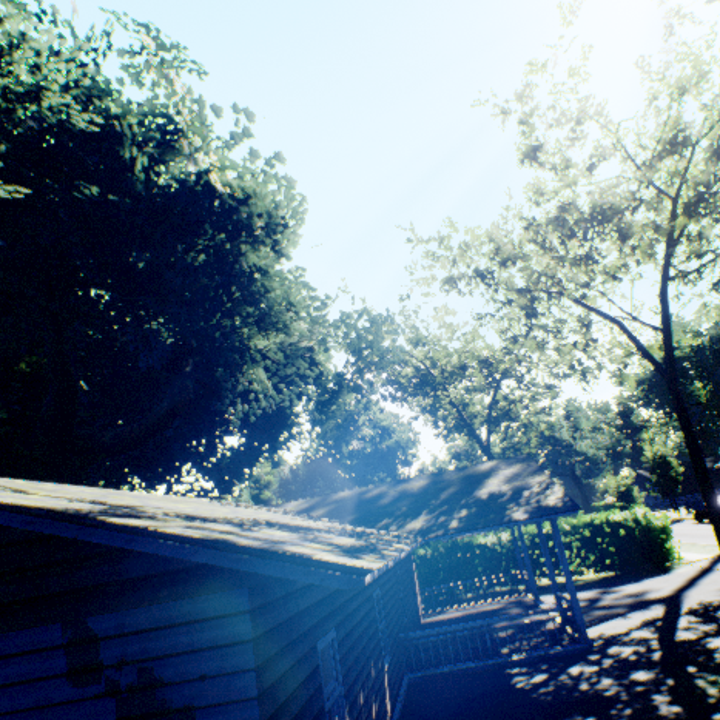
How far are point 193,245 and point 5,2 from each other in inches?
322

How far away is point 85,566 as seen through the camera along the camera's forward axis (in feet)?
16.5

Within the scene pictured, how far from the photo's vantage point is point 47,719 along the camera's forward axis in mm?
4638

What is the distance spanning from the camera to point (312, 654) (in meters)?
6.06

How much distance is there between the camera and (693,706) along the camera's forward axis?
812 centimetres

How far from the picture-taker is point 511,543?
24.9m

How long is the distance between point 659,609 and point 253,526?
15.0 metres

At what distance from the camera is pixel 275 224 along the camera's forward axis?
19.8 m

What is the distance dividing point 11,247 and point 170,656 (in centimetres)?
1690

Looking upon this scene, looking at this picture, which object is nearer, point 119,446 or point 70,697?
point 70,697

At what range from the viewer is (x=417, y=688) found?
12254 millimetres

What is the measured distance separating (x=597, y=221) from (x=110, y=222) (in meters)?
22.5

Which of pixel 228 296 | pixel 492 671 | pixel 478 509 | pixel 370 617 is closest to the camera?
pixel 370 617

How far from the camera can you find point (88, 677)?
185 inches

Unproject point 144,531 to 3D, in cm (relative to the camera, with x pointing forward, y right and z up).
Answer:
(443, -190, -152)

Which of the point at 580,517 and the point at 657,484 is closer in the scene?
the point at 580,517

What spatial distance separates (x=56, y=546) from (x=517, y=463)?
15841 millimetres

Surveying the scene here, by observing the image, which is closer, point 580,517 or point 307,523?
point 307,523

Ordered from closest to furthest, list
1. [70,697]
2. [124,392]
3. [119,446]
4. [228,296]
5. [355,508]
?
[70,697] → [355,508] → [228,296] → [119,446] → [124,392]

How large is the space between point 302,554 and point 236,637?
1188mm

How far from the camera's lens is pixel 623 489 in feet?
112

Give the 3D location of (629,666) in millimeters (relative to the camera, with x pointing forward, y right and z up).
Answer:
(10641, 6197, -7035)

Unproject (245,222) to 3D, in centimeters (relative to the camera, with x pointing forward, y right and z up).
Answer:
(1947, -430, 522)
